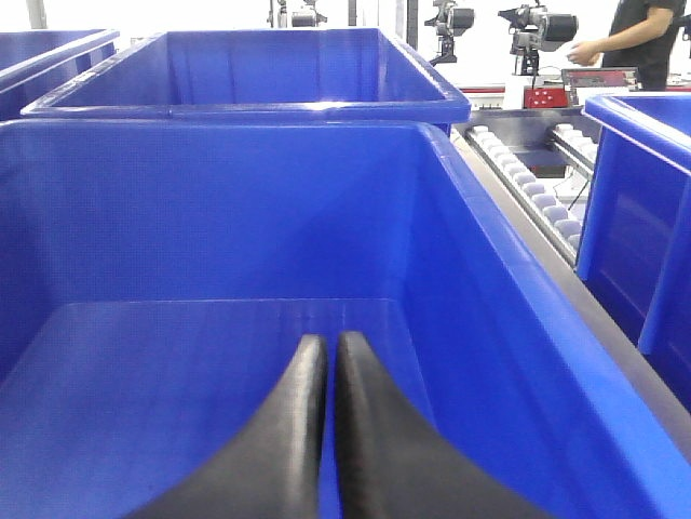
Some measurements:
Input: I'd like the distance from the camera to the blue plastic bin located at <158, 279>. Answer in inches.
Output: Approx. 17.8 inches
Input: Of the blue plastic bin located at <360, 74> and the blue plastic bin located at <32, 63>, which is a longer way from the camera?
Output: The blue plastic bin located at <360, 74>
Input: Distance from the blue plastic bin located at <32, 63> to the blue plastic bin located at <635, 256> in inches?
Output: Approx. 24.4 inches
